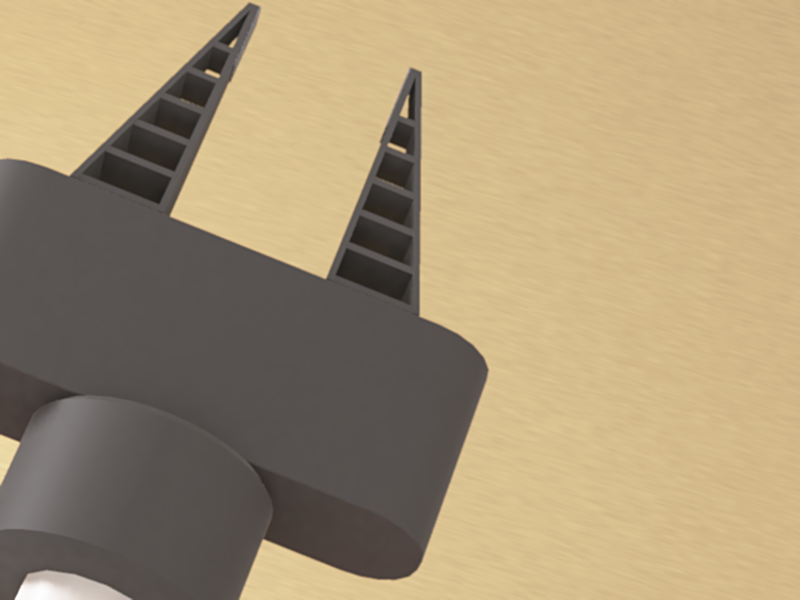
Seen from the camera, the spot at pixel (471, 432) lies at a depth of 6.1 feet.
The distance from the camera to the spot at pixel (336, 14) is 6.5 feet.
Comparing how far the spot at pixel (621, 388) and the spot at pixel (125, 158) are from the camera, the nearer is the spot at pixel (125, 158).
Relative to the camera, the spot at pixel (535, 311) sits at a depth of 6.2 feet.
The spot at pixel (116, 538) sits 2.1 feet from the camera.
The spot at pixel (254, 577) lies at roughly 5.9 feet from the camera.
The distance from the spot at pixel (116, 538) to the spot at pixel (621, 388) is 4.1 feet.
